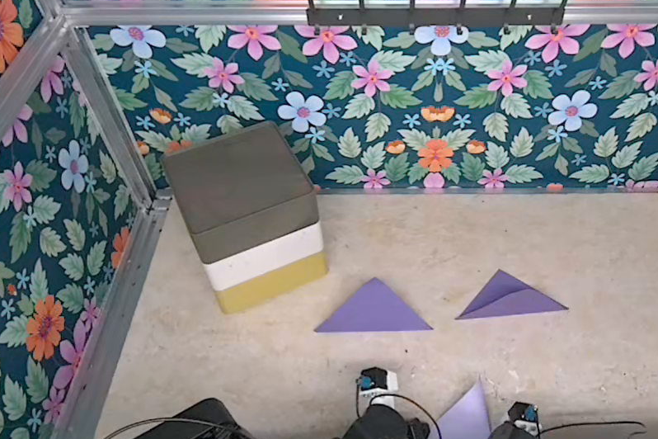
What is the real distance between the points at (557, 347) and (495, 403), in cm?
15.8
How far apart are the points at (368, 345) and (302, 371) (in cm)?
11.5
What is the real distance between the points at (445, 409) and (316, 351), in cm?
24.0
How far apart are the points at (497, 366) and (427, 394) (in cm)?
12.5
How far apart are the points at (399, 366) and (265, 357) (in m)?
0.221
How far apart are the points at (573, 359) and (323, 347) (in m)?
0.413
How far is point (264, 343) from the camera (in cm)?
101.2
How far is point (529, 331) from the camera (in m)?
1.024
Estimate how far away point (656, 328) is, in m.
1.028
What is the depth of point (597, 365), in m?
0.986
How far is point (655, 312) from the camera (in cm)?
105.9
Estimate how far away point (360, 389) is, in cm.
83.6
